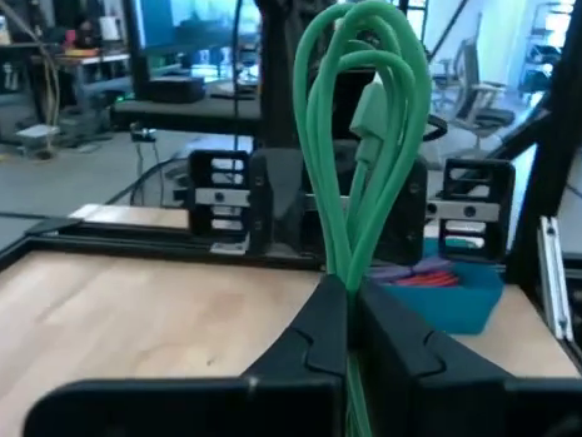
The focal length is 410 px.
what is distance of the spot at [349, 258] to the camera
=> 10.2 cm
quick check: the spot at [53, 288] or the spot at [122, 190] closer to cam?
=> the spot at [53, 288]
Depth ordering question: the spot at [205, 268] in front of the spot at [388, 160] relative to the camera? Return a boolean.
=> false
